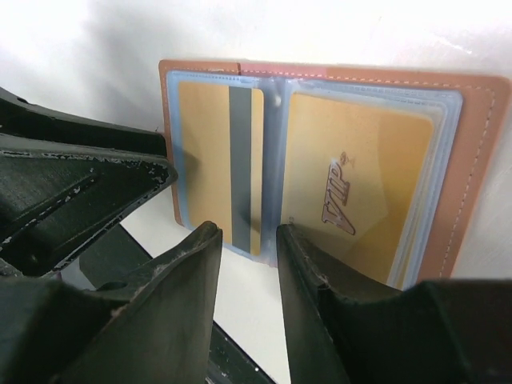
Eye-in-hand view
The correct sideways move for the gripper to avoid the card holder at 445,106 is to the left.
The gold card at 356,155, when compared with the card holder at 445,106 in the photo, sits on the left.
